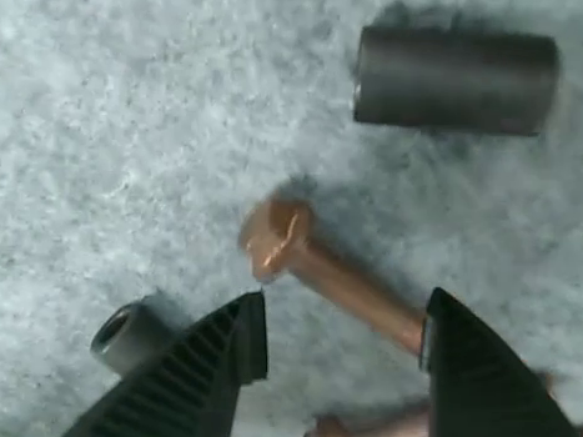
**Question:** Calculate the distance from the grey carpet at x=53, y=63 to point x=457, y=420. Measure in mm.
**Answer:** Approx. 111 mm

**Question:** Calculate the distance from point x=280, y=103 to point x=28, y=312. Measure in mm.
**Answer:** Approx. 109 mm

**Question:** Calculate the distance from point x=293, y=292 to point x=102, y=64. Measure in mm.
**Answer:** Approx. 74 mm

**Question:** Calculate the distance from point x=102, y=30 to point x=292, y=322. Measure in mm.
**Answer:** Approx. 89 mm

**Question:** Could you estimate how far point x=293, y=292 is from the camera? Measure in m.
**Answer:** Approx. 0.153 m

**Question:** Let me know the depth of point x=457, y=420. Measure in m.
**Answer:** Approx. 0.087 m

